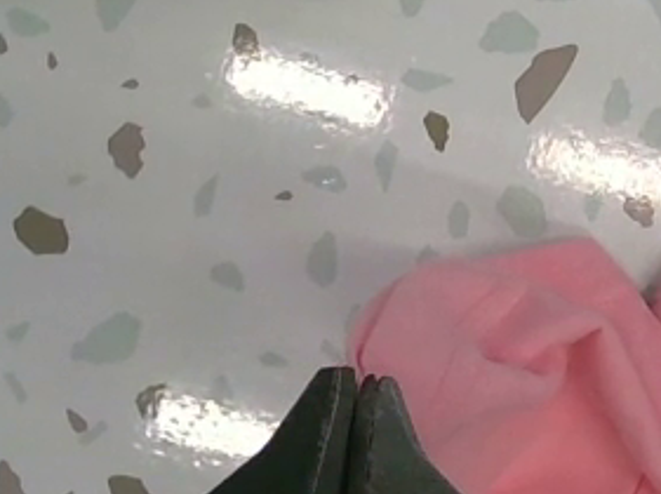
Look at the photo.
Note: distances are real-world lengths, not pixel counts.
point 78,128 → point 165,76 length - 3.3 centimeters
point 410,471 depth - 9.9 centimeters
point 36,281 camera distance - 30.4 centimeters
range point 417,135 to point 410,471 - 19.7 centimeters
